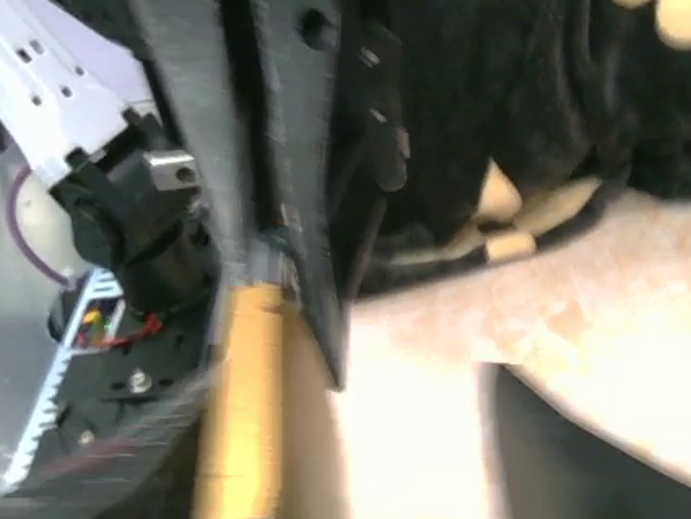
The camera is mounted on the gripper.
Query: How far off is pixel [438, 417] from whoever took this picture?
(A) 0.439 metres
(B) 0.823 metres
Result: (A)
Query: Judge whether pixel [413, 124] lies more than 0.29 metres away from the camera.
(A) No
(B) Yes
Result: (B)
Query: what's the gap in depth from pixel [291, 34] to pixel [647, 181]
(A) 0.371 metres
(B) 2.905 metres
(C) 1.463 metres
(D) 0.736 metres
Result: (A)
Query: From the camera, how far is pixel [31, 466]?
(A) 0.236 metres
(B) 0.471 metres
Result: (B)
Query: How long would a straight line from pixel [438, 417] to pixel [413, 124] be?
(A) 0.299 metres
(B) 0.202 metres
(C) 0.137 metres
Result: (B)
